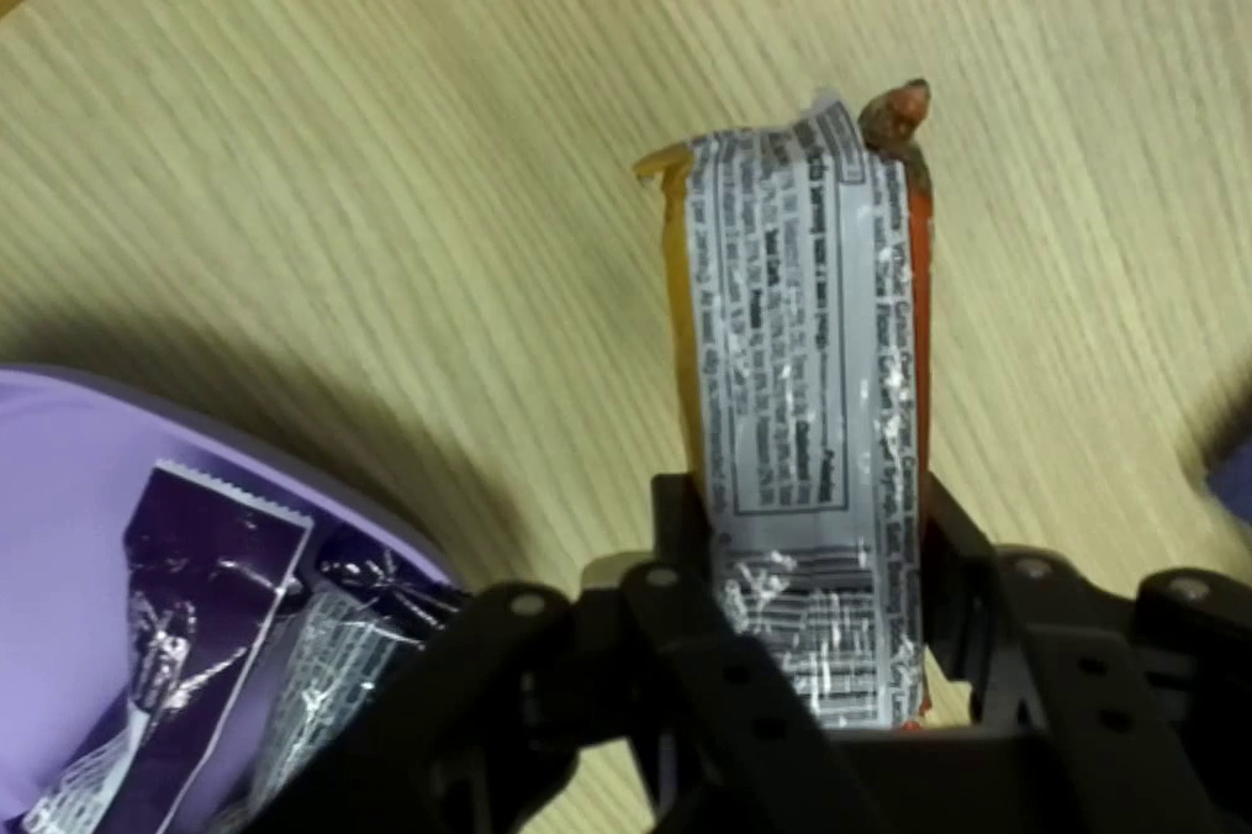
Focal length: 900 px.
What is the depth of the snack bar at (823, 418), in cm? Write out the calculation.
True size ≈ 3.9 cm
Endpoints: (687, 444), (926, 399)
Apparent size = √((926 - 687)² + (444 - 399)²) = 243 px
Depth = focal length · true size / apparent size = 900 · 3.9 / 243 = 14.4 cm
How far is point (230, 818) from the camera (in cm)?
27.0
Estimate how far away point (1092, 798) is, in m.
0.076
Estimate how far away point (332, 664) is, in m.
0.231
